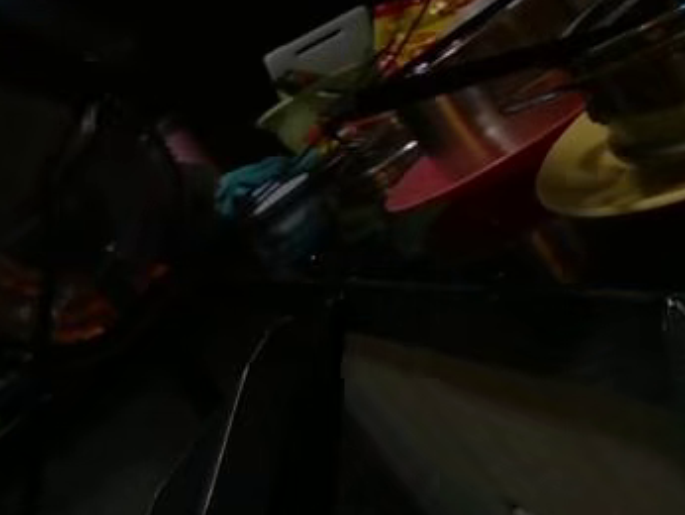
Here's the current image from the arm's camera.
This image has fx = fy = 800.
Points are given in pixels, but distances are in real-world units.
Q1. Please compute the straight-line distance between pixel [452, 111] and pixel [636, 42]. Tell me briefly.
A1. They're about 20.7 centimetres apart.

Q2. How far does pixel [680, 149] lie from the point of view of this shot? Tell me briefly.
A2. I'd say 21.5 centimetres.

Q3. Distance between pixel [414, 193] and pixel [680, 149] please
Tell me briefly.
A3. 22.8 centimetres

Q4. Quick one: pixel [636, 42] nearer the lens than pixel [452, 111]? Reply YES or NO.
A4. YES

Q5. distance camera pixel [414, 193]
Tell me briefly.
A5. I'd say 43.7 centimetres.

